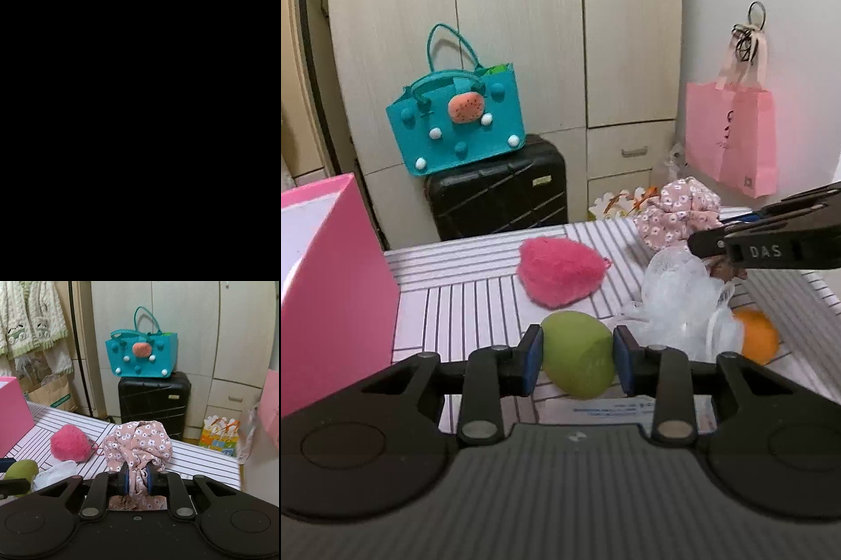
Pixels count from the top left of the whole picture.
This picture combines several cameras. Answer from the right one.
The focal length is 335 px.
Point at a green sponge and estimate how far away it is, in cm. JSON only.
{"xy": [578, 359], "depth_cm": 14.2}
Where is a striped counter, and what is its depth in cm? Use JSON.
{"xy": [464, 301], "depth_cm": 24.5}
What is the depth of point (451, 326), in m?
0.23
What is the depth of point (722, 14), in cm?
70.7
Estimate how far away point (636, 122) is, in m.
1.04
